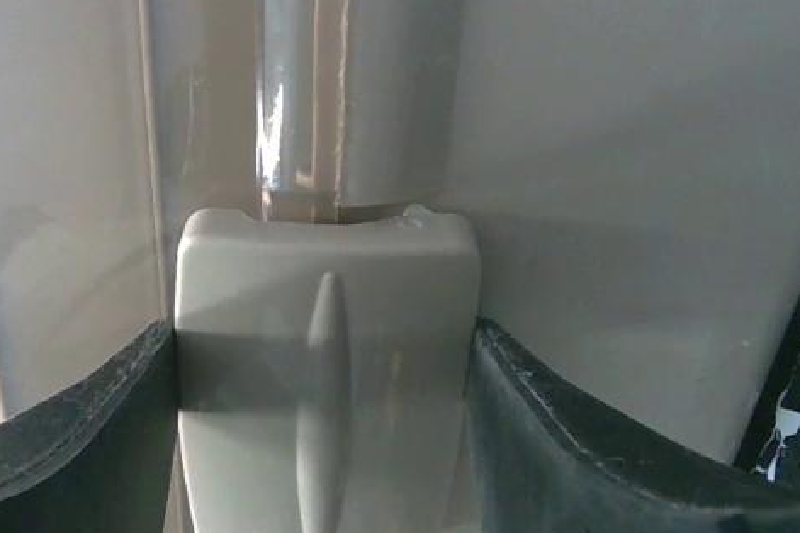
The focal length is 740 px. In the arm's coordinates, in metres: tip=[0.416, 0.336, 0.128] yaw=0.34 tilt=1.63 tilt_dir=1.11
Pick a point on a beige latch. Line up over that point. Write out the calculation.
Beige latch: at (326, 399)
Where the gripper would land: (592, 349)
Gap right in the picture ~ -0.010 m
Gap up in the picture ~ -0.013 m
Picture right, in the arm's axes = (cos(yaw), sin(yaw)) = (cos(0.34), sin(0.34)) = (0.943, 0.333)
Picture up, in the arm's axes = (-sin(yaw), cos(yaw)) = (-0.333, 0.943)
Move = gap right * picture right + gap up * picture up = -0.010 * (0.943, 0.333) + (-0.013) * (-0.333, 0.943) = (-0.005, -0.016) m
Goal = tip + move = (0.416, 0.336) + (-0.005, -0.016) = (0.411, 0.320) m
Distance to move = sqrt((-0.005)**2 + (-0.016)**2) = 0.017 m
Lined up already (within 0.02 m)? 0.017 < 0.02, so yes
